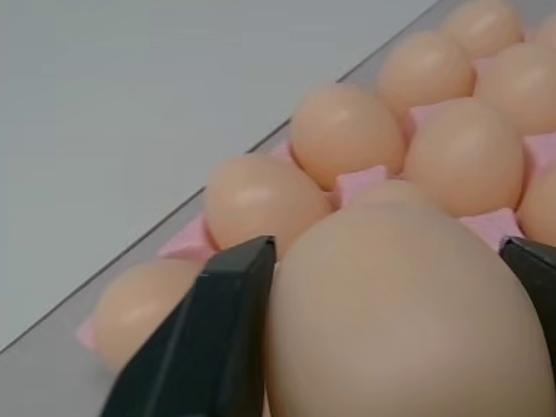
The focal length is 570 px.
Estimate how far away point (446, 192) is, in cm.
17.6
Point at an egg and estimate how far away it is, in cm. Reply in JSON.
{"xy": [411, 387], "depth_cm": 6.7}
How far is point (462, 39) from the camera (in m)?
0.249
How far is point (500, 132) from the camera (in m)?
0.180
